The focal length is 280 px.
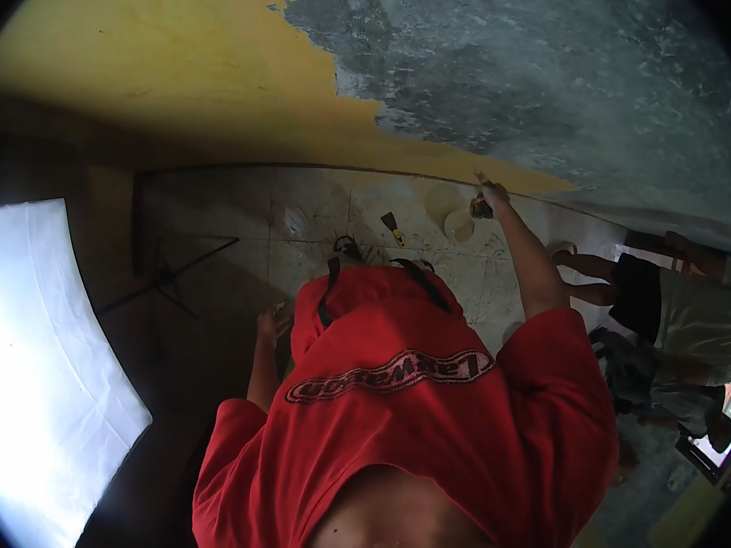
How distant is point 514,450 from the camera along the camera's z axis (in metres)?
0.154

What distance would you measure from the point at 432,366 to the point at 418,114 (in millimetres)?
495

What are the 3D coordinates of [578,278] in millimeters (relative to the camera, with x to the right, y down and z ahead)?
(1386, 29, 1447)

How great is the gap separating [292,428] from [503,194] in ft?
2.074

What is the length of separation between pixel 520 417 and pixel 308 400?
19.9 centimetres

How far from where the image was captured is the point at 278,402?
26.6 centimetres

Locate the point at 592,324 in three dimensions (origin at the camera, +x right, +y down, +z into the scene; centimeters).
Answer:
(165.5, 36.2, 153.2)

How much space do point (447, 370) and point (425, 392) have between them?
0.044 m

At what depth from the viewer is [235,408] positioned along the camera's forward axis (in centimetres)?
31.7

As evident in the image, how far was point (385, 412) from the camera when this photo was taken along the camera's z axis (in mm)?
218

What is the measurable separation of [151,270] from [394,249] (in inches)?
48.68

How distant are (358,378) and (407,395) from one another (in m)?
0.059

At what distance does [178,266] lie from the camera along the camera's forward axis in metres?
1.170

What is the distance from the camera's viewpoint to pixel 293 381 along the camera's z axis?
12.10 inches

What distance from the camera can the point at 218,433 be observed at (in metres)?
0.273

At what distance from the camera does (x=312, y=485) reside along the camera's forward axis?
164 mm

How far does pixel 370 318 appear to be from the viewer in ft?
1.208

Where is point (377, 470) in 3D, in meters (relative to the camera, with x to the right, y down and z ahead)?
(0.010, 0.136, 0.160)
